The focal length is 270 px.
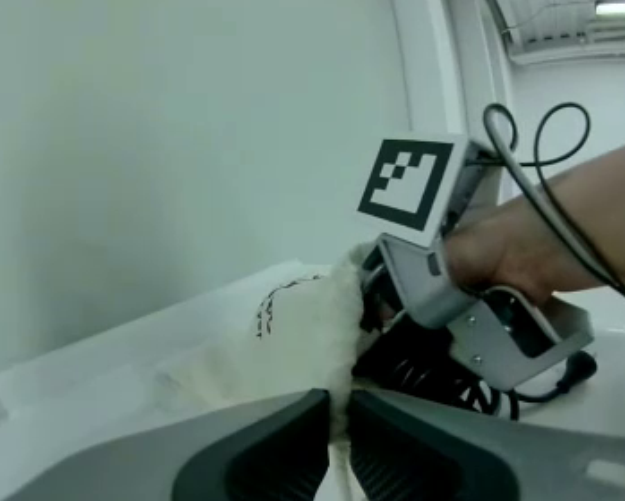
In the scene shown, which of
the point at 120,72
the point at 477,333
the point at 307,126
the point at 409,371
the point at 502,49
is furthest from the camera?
the point at 502,49

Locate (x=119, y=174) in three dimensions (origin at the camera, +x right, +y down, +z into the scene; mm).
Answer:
(-303, -120, 374)

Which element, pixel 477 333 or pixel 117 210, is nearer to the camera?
pixel 477 333

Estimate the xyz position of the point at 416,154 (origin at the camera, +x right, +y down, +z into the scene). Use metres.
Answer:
(0.054, -0.051, 0.133)

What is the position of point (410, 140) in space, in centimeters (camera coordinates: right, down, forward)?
(5.3, -6.1, 13.8)

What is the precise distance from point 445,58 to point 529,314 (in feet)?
4.222

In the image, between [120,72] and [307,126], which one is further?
[307,126]

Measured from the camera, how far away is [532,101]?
277.9cm

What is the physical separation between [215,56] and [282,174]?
11.21 inches

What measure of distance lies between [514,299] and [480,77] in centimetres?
225.2

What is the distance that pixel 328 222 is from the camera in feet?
2.361

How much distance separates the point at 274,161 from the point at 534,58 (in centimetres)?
425.2

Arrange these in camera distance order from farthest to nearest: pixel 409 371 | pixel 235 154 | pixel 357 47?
pixel 357 47, pixel 235 154, pixel 409 371

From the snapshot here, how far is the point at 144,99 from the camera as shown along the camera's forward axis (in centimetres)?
38.7

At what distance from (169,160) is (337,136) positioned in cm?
46.6

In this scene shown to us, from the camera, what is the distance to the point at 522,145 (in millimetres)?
3008

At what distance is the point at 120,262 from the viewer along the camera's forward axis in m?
0.383

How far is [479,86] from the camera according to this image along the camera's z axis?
1606mm

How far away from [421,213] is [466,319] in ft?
0.188

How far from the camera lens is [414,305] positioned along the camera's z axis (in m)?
0.121

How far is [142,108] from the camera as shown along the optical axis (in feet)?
1.271

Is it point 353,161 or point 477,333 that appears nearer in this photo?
point 477,333

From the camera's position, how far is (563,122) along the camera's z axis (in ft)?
8.476
